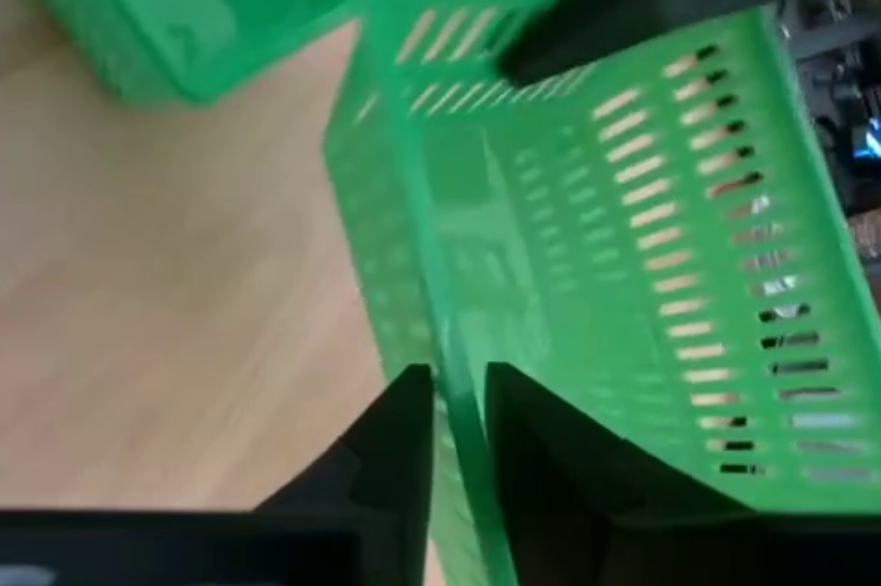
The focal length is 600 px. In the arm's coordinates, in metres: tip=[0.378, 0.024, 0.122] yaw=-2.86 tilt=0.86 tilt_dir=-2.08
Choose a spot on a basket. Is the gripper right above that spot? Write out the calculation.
Basket: at (182, 17)
Spot straight below the gripper: (193, 394)
Error right in the image ≈ -0.018 m
Error up in the image ≈ 0.131 m
Image right, in the arm's axes = (cos(yaw), sin(yaw)) = (cos(-2.86), sin(-2.86)) = (-0.961, -0.278)
Image up, in the arm's axes = (-sin(yaw), cos(yaw)) = (0.278, -0.961)
Move = error right · image right + error up · image up = -0.018 · (-0.961, -0.278) + 0.131 · (0.278, -0.961) = (0.054, -0.121) m
New position = tip + move = (0.378, 0.024) + (0.054, -0.121) = (0.432, -0.097) m
Length of the move = √(0.054² + (-0.121)²) = 0.133 m
Lined up (within 0.02 m)? 0.133 ≥ 0.02, so no
